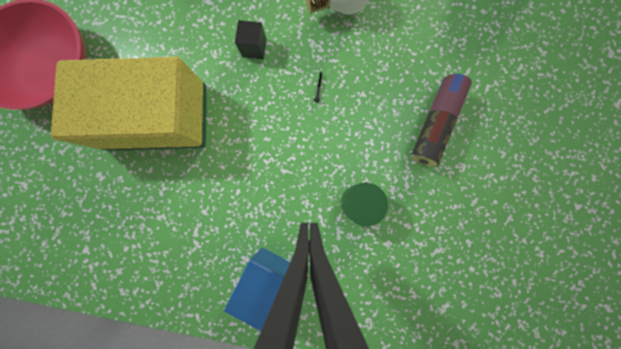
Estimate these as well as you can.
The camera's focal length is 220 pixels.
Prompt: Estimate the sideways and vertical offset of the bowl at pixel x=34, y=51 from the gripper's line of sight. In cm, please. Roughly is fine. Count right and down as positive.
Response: -24, -12

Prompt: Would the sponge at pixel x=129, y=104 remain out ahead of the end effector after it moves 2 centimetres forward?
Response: yes

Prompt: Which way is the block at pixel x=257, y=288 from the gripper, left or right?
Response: left

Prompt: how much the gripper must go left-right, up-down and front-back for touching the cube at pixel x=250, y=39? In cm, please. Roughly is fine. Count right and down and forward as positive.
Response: -4, -12, 8

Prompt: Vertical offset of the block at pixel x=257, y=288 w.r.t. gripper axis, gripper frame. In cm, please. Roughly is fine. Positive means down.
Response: 4

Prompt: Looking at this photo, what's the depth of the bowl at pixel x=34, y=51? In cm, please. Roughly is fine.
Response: 19

